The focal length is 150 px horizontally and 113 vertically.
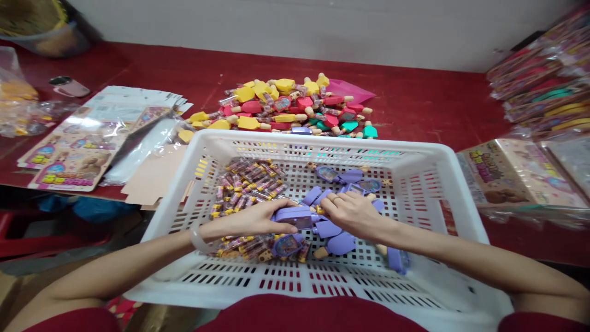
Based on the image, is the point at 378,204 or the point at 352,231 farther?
the point at 378,204

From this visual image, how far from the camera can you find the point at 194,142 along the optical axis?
1.075 ft

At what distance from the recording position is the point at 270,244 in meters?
0.391

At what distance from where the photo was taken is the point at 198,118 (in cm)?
56.3

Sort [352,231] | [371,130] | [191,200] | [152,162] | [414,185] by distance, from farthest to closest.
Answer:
[371,130] → [152,162] → [414,185] → [191,200] → [352,231]

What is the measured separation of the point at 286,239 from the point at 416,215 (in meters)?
0.356

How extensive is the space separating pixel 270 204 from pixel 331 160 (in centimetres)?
30.4

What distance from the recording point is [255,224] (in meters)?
0.223

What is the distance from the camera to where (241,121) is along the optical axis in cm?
50.1

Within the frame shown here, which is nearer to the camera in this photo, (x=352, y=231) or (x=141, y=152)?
(x=352, y=231)

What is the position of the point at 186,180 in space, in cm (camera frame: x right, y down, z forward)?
(-23.4, 4.2, 32.7)

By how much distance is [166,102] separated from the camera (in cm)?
60.9

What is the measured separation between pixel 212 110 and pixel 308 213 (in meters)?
0.707

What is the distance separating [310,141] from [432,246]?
314 mm

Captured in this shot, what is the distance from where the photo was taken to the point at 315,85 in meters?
0.556

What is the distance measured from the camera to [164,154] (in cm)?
51.2

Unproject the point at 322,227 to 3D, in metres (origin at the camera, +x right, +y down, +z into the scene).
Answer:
(0.089, 0.225, 0.403)

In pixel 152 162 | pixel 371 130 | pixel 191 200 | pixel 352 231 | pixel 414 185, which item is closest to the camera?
pixel 352 231

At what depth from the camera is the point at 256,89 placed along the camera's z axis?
487mm

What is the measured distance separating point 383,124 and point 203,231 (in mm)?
781

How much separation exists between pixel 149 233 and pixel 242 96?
56.1 cm

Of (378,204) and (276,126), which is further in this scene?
(276,126)

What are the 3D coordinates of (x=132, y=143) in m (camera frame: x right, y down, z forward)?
(-0.582, -0.111, 0.534)
